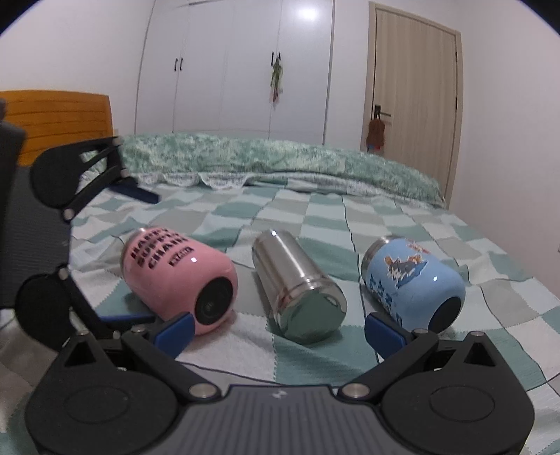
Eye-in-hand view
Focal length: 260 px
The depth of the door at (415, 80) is 158.5 cm.
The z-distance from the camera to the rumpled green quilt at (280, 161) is 88.3 cm.
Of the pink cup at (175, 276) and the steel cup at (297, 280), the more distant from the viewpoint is the steel cup.
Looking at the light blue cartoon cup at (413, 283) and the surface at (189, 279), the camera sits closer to the surface at (189, 279).
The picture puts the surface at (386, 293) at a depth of 24.7 cm.
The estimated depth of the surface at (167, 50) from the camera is 161.0 cm.
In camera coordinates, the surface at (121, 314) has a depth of 22.0 cm.
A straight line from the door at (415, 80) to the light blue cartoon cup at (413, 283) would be 222.7 cm long.
